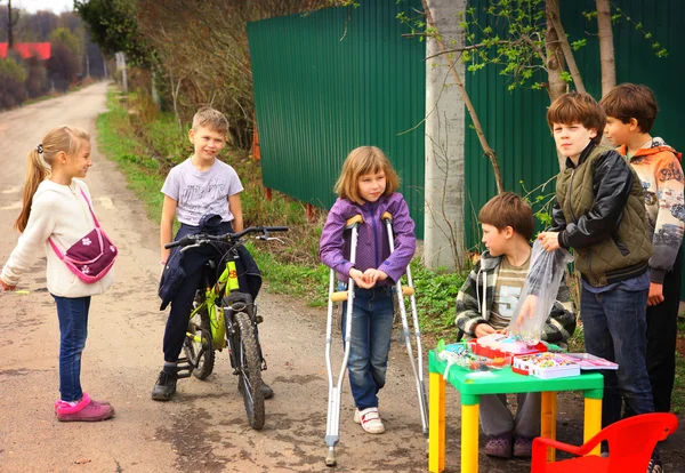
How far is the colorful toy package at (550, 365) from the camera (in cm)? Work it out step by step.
Edge pixels: (512, 370), (579, 363)
Actual size: about 30.8 cm
Size in the image = sqrt((579 - 512)^2 + (370 - 363)^2) = 67 px
Focal length: about 910 px
Depth = focal length * actual size / size in the image = 910 * 30.8 / 67 = 418.3 cm
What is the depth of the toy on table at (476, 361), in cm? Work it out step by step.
Edge pixels: (443, 370), (510, 358)
Actual size: about 32.3 cm
Size in the image = sqrt((510 - 443)^2 + (370 - 358)^2) = 68 px
Depth = focal length * actual size / size in the image = 910 * 32.3 / 68 = 432.2 cm
